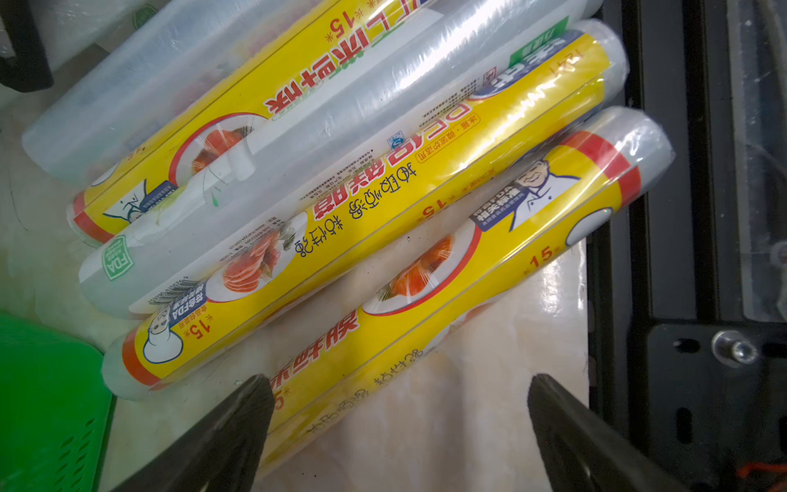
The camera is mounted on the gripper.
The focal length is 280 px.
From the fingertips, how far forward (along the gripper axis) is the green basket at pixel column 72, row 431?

1.7 inches more.

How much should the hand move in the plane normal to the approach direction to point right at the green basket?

Needs 8.2 inches to the left and 3.8 inches down to point at the green basket.

